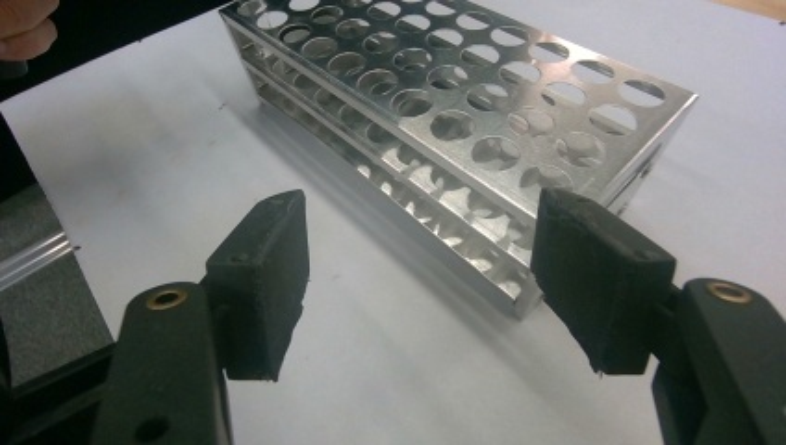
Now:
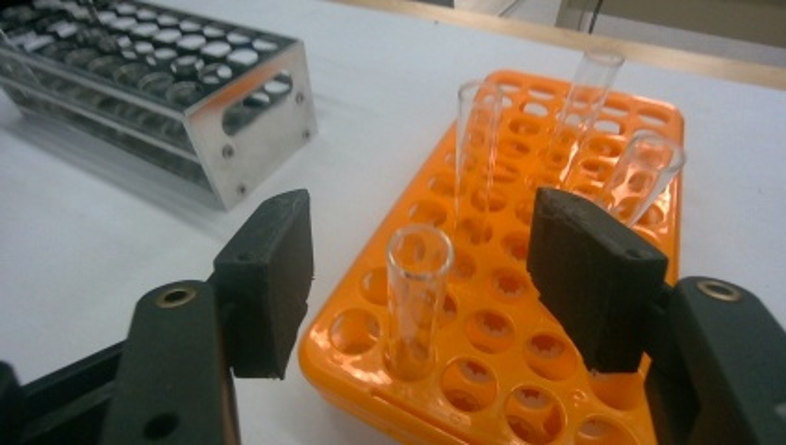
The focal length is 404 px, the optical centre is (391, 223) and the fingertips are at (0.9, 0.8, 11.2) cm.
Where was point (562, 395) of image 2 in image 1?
out of view
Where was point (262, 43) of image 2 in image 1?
[638, 94]
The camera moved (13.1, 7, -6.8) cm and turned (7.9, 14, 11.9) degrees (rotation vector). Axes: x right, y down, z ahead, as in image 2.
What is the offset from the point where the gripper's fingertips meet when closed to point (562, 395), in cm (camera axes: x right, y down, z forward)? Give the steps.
In image 1: out of view, so can't triangulate
Estimated depth ≈ 13.1 cm
Right of the camera = (x - centre x) · depth / focal length = (562 - 391) · 13.1 / 404 = 5.5 cm
Down from the camera = (y - centre y) · depth / focal length = (395 - 223) · 13.1 / 404 = 5.6 cm
Offset = (right, down, depth) - fingertips = (5.5, 5.6, 13.1) - (0.9, 0.8, 11.2) = (4.6, 4.8, 1.9) cm
Between the fingers? no
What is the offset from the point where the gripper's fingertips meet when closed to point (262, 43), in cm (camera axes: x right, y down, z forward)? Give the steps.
In image 1: (638, 94)
Lens distortion: small
Without the rotation = (638, 94) rotated by (-7.9, -14, -11.9) degrees = (491, 131)
Parallax in x = 491 - 262 = 229 px
Pixels from centre = 491 - 391 = 100 px
Depth = (focal length · move right - pixels from centre · move ahead) / parallax = (404 · 13.1 - 100 · (-6.8)) / 229 = (5292.4 - (-680)) / 229 = 5972.4 / 229 = 26.1 cm
Right of the camera = (x - centre x) · depth / focal length = (262 - 391) · 26.1 / 404 = -8.3 cm
Down from the camera = (y - centre y) · depth / focal length = (43 - 223) · 26.1 / 404 = -11.6 cm
Offset = (right, down, depth) - fingertips = (-8.3, -11.6, 26.1) - (0.9, 0.8, 11.2) = (-9.2, -12.4, 14.9) cm
Between the fingers? no
